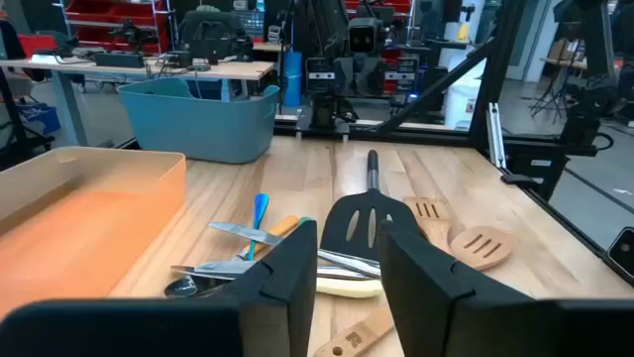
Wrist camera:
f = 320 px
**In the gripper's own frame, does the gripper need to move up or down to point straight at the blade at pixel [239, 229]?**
Down

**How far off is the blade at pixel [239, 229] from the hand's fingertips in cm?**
About 29.6cm

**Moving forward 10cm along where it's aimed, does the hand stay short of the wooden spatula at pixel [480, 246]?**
Yes

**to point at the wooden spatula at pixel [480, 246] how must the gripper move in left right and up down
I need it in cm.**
19.3cm right, 15.9cm down

